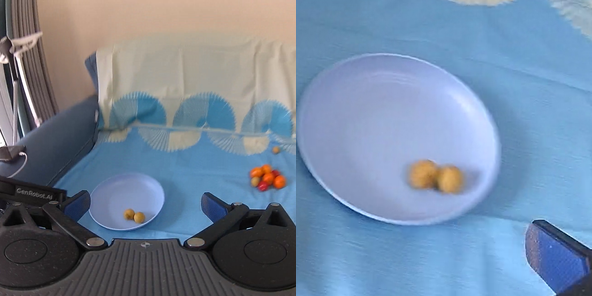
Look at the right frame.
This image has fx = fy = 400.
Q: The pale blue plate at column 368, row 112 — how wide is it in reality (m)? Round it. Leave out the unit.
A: 0.20
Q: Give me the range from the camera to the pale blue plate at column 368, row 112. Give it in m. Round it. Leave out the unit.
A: 0.40
